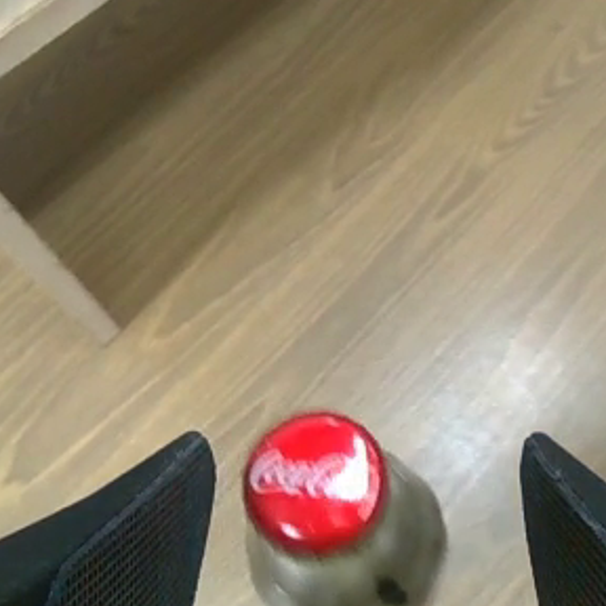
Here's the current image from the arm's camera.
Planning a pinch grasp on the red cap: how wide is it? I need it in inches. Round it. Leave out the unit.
1
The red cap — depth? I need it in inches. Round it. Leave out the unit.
6
